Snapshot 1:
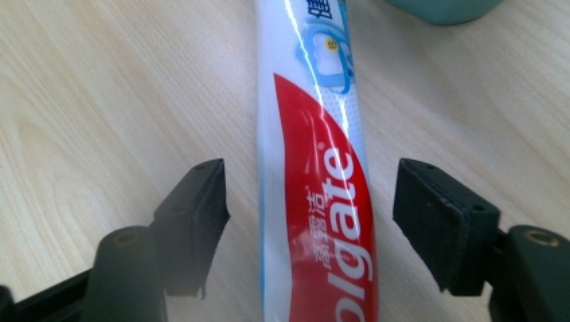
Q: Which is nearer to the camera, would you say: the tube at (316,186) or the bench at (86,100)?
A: The tube
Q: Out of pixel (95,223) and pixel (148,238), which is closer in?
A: Pixel (148,238)
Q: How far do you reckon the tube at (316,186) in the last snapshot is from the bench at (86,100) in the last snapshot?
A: Approx. 13.4 cm
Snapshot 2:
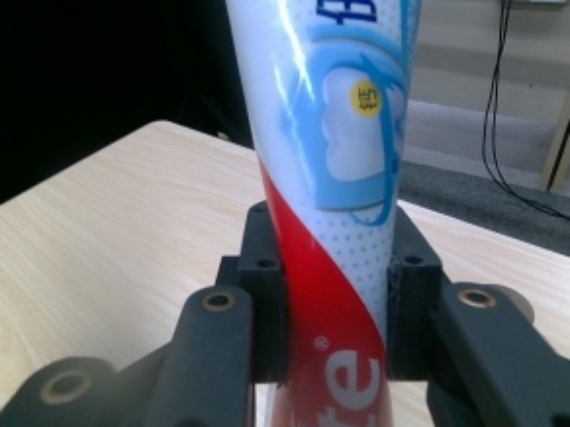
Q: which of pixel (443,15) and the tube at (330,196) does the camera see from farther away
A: Pixel (443,15)
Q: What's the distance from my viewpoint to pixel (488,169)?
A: Approx. 146.4 cm
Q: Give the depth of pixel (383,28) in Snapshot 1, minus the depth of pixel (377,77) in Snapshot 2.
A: 7.8 cm
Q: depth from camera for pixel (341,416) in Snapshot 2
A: Approx. 8.0 cm
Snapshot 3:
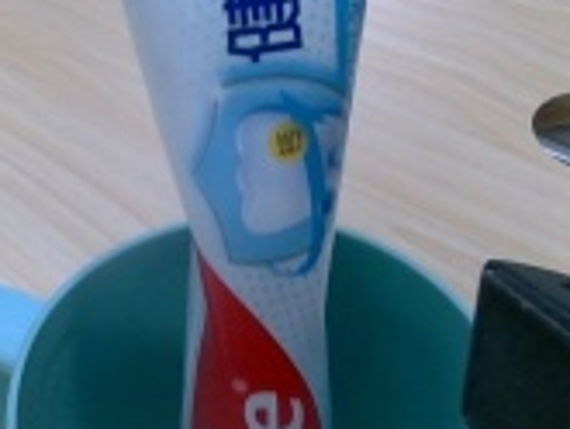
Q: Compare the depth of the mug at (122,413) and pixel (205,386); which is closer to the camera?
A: Pixel (205,386)
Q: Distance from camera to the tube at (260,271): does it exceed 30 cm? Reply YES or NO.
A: NO
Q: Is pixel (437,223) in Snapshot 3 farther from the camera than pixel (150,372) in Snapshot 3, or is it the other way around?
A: Pixel (437,223) in Snapshot 3
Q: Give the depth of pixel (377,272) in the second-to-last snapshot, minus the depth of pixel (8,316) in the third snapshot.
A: -6.8 cm
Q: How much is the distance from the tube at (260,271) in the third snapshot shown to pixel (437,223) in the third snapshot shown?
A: Approx. 19.5 cm
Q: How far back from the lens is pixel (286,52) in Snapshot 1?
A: Approx. 11.1 cm
